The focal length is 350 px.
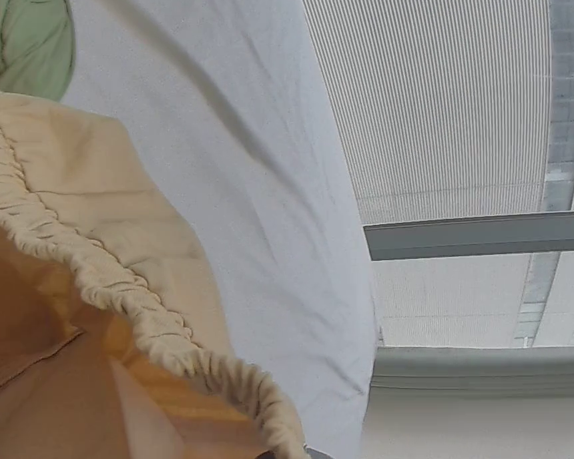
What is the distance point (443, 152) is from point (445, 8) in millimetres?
510

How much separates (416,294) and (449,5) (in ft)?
3.978

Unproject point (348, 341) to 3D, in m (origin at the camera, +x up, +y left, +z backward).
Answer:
(-0.351, -0.194, -1.042)

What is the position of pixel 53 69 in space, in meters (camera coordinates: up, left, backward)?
(0.128, 0.178, -0.227)

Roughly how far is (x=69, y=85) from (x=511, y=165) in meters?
1.385

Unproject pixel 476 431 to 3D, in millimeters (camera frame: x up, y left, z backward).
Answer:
(-1137, -1110, -1631)

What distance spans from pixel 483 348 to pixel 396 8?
1.654 metres

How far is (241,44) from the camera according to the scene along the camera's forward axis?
566mm

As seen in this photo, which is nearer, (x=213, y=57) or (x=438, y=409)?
(x=213, y=57)

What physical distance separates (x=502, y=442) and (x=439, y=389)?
0.491 meters

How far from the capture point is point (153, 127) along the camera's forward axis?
0.368 m

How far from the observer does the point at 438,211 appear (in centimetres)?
139.4

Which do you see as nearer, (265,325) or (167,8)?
(167,8)

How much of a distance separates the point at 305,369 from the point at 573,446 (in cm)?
191.9

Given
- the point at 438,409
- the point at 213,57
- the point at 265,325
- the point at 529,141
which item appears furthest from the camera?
the point at 438,409

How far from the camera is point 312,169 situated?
33.46 inches

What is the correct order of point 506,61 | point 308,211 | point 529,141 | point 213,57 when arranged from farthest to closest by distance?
1. point 529,141
2. point 506,61
3. point 308,211
4. point 213,57

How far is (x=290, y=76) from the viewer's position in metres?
0.772

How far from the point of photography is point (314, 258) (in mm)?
805

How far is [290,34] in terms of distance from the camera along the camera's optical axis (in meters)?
0.802

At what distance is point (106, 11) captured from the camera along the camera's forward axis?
30.5cm

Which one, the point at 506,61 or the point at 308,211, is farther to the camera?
the point at 506,61

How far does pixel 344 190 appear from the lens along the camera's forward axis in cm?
115.3
